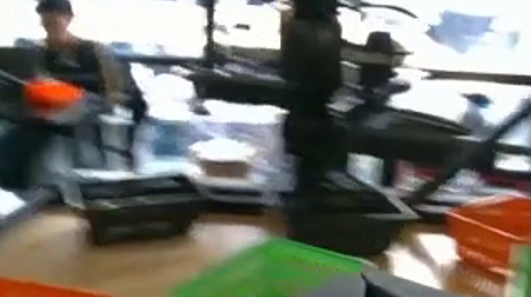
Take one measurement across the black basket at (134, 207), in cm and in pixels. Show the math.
True span ≈ 15.4 cm
Opposite edges: (79, 210), (202, 210)
Span in the image = 202 - 79 = 123 px
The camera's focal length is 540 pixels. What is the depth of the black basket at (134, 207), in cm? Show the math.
Distance from the camera = focal length × true span / span in the image = 540 × 15.4 / 123 = 67.6 cm
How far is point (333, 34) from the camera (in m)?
0.526
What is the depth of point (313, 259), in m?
0.530
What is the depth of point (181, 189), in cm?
80.0
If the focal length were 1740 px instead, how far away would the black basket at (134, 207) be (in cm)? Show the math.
Distance from the camera = focal length × true span / span in the image = 1740 × 15.4 / 123 = 217.9 cm
